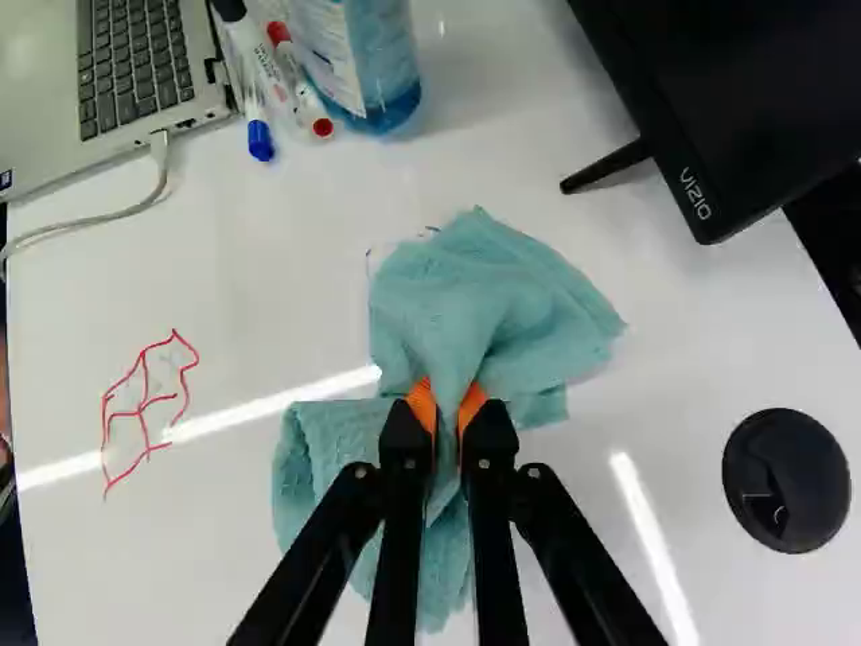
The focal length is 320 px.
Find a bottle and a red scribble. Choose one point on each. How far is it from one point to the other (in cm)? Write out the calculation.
Bottle: at (354, 46), depth ≈ 18.9 cm
Red scribble: at (148, 400), depth ≈ 22.3 cm
Difference across the image ≈ 26.8 cm
Depth difference = 22.3 - 18.9 = 3.4 cm
Straight-line distance = √(difference across the image² + depth difference²) = √(26.8² + 3.4²) = 27.0 cm
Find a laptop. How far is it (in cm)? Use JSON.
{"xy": [100, 74], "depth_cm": 26.4}
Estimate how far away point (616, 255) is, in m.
0.24
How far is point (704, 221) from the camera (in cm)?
18.2
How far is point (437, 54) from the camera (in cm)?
27.8
